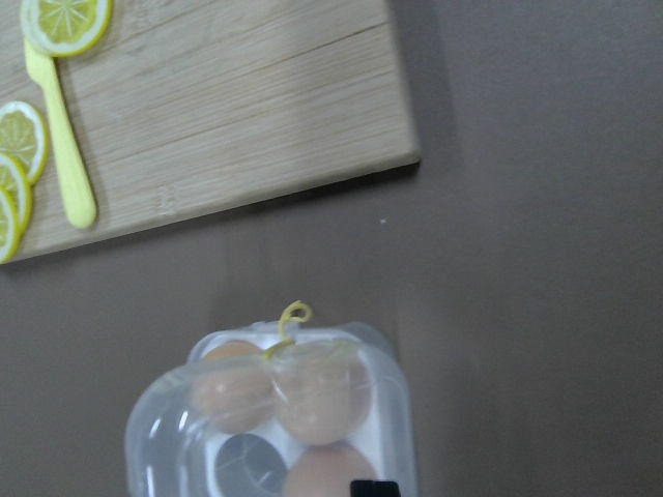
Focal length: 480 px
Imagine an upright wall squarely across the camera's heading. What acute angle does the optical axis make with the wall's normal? Approximately 67°
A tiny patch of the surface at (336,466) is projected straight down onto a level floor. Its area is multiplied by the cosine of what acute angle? Approximately 38°
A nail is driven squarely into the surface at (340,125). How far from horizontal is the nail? Approximately 89°
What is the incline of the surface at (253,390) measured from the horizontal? Approximately 16°
